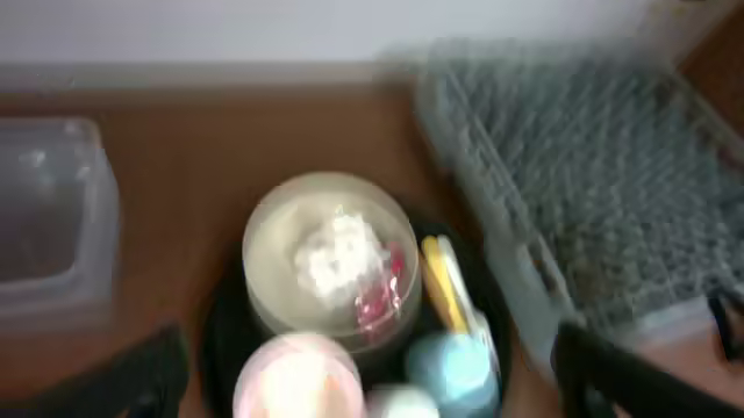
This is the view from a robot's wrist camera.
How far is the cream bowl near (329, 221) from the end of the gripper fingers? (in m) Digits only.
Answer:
0.404
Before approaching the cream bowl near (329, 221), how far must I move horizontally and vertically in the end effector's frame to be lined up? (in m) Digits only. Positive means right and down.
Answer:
[-0.058, 0.158]
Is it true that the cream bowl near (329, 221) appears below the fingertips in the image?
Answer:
no
